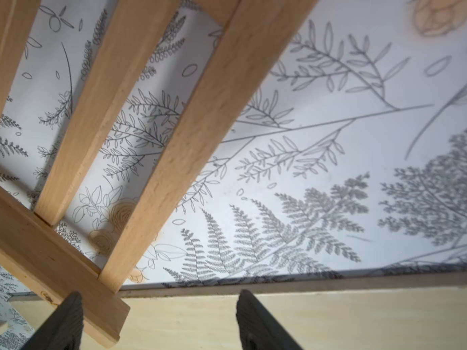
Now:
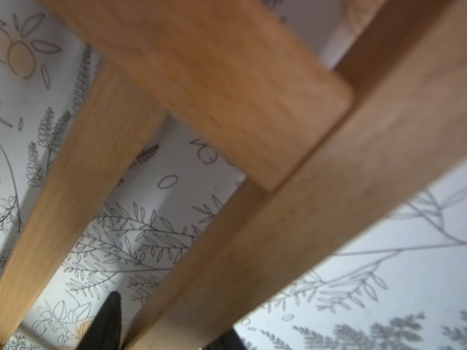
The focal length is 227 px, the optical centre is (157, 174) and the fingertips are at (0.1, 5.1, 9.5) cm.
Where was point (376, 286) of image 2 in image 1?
[336, 152]
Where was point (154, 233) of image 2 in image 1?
[176, 117]
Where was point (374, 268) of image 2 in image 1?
[335, 136]
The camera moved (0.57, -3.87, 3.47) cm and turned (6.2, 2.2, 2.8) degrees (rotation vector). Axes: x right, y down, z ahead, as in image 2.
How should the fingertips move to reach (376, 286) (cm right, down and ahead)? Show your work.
Match in image 1: (336, 152)
Lens distortion: small
Without the rotation = (336, 152) rotated by (-6.2, -2.2, -2.8) degrees = (321, 169)
Shift in y = 169 - 286 = -117 px
Pixels from centre = 169 - 174 = -5 px
Depth = (focal length * move down - pixels from centre * move ahead) / shift = (227 * (-3.87) - (-5) * 3.47) / (-117) = (-878.49 - (-17.35)) / (-117) = -861.14 / (-117) = 7.4 cm
Right of the camera ~ 7.1 cm
Down from the camera ~ 3.4 cm
From the fingertips = (right, down, depth) - fingertips = (7.1, 3.4, 7.4) - (0.1, 5.1, 9.5) = (7.0, -1.7, -2.1) cm
Would the fingertips close on that exact spot? no
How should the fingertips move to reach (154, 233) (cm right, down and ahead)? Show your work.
Match in image 1: (176, 117)
Lens distortion: small, but non-square pixels can throw off triangulation
Depth ~ 9.2 cm
Right of the camera ~ -0.1 cm
Down from the camera ~ 2.2 cm
From the fingertips = (right, down, depth) - fingertips = (-0.1, 2.2, 9.2) - (0.1, 5.1, 9.5) = (-0.2, -2.9, -0.3) cm
Would the fingertips close on that exact spot? no
